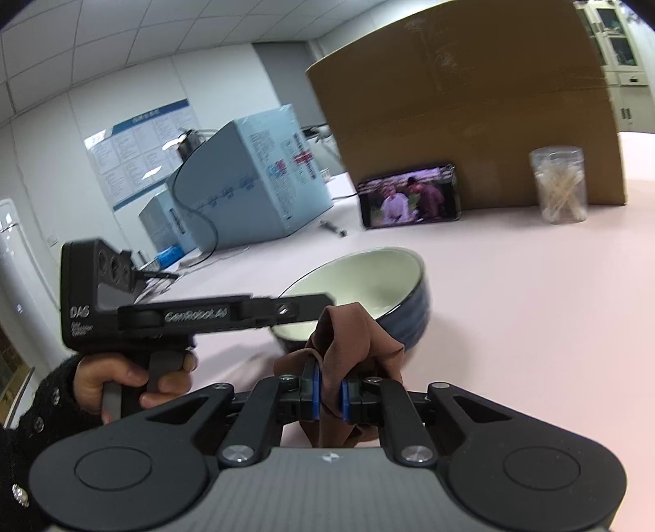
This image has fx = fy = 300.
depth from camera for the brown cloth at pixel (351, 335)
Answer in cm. 11.4 cm
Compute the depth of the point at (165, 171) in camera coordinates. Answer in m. 2.454 m
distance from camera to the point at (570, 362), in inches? 5.3 in
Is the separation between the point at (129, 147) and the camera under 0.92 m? no
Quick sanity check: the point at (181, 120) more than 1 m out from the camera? yes
